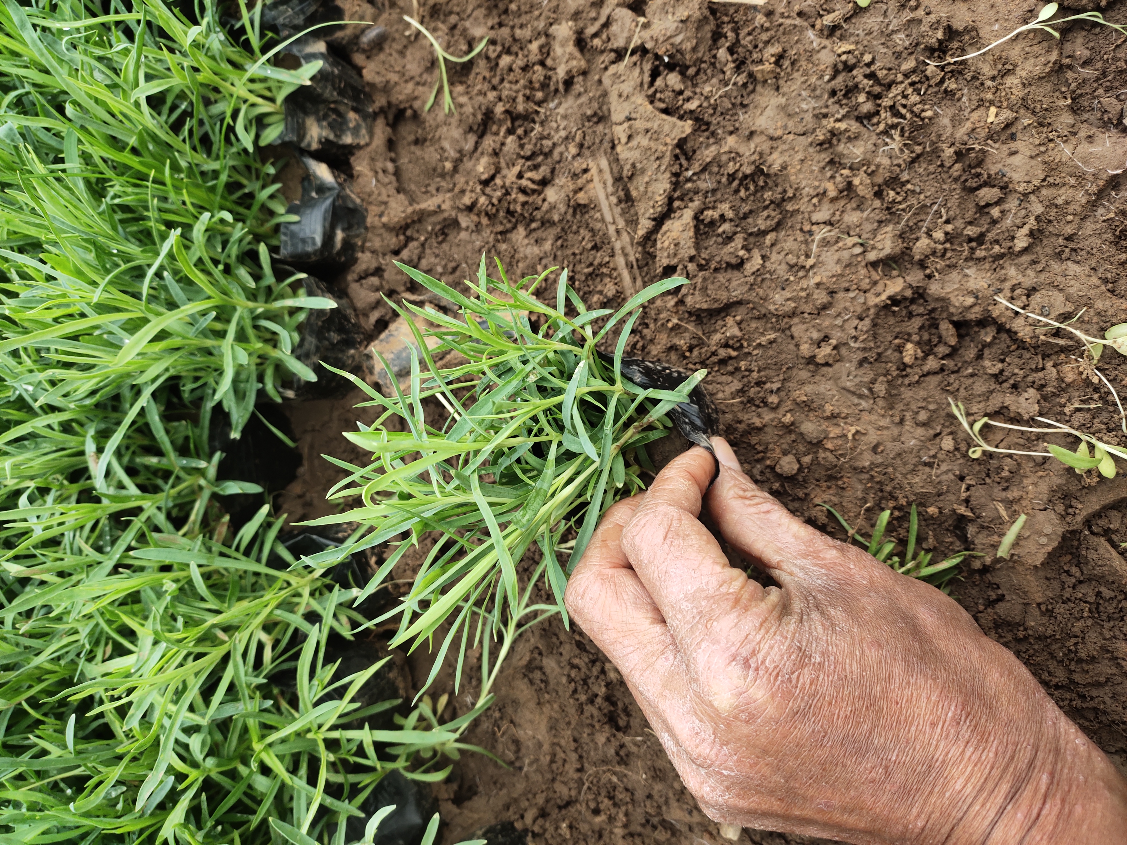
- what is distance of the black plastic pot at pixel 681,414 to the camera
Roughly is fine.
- around 22 centimeters
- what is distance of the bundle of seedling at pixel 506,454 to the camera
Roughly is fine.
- around 22 centimeters
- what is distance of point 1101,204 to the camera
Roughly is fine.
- around 21 centimeters
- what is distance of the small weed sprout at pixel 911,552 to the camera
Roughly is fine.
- around 23 centimeters
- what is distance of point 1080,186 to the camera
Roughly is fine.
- around 21 centimeters
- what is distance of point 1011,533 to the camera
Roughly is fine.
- around 22 centimeters
